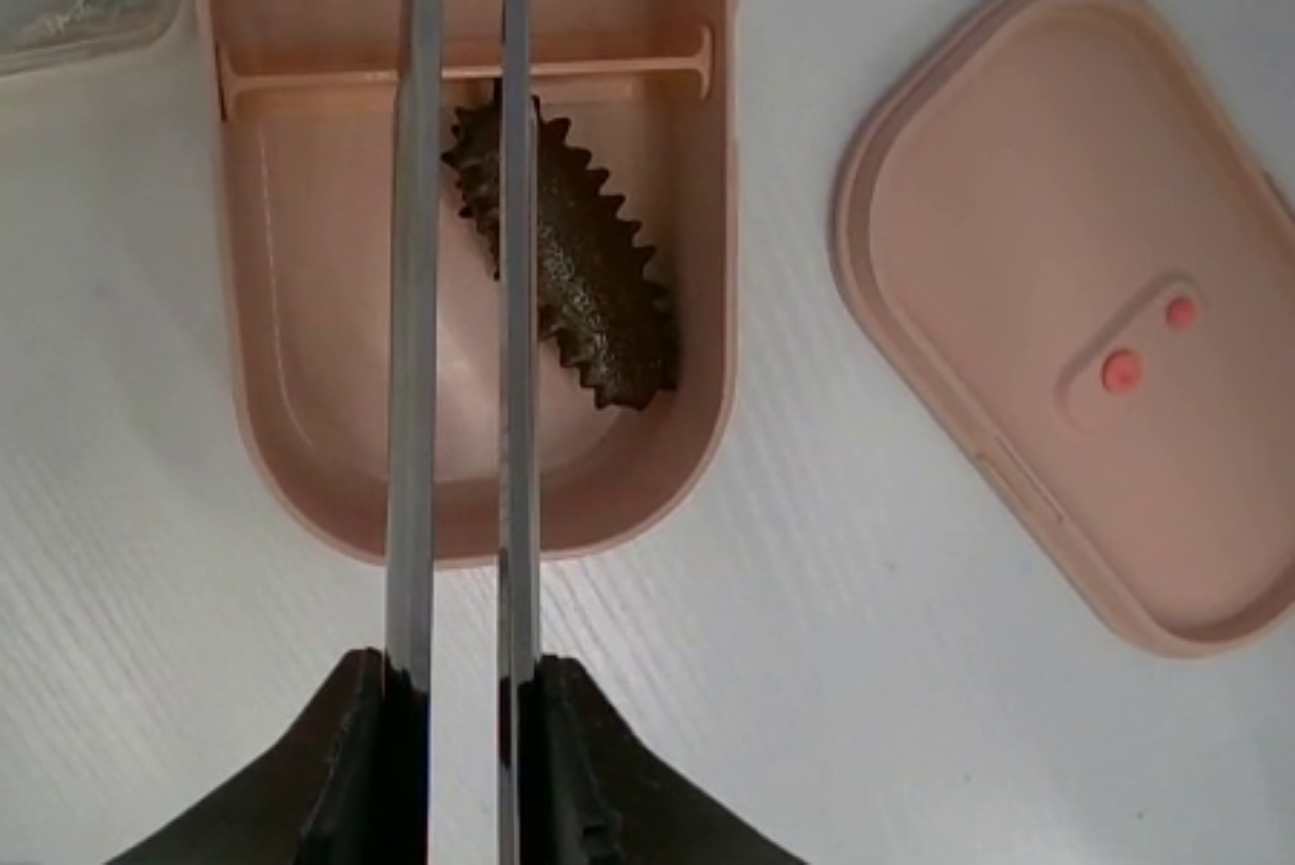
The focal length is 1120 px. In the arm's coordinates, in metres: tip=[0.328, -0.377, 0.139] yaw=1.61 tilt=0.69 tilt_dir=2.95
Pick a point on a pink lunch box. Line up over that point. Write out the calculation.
Pink lunch box: at (325, 418)
Where the gripper would land: (381, 520)
Gap right in the picture: about -0.013 m
Gap up in the picture: about 0.026 m
Picture right, in the arm's axes = (cos(yaw), sin(yaw)) = (cos(1.61), sin(1.61)) = (-0.039, 0.999)
Picture up, in the arm's axes = (-sin(yaw), cos(yaw)) = (-0.999, -0.039)
Move = gap right * picture right + gap up * picture up = -0.013 * (-0.039, 0.999) + 0.026 * (-0.999, -0.039) = (-0.025, -0.014) m
Target = tip + move = (0.328, -0.377) + (-0.025, -0.014) = (0.303, -0.391) m
Length of the move = sqrt((-0.025)^2 + (-0.014)^2) = 0.029 m
Lined up to begin with (within 0.02 m)? 0.029 >= 0.02, so no
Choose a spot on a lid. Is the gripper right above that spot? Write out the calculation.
Lid: at (1129, 317)
Where the gripper would land: (381, 520)
Gap right in the picture: about 0.192 m
Gap up in the picture: about 0.051 m
Picture right, in the arm's axes = (cos(yaw), sin(yaw)) = (cos(1.61), sin(1.61)) = (-0.039, 0.999)
Picture up, in the arm's axes = (-sin(yaw), cos(yaw)) = (-0.999, -0.039)
Move = gap right * picture right + gap up * picture up = 0.192 * (-0.039, 0.999) + 0.051 * (-0.999, -0.039) = (-0.058, 0.190) m
Target = tip + move = (0.328, -0.377) + (-0.058, 0.190) = (0.270, -0.187) m
Length of the move = sqrt((-0.058)^2 + 0.190^2) = 0.199 m
Lined up (within 0.02 m)? 0.199 >= 0.02, so no
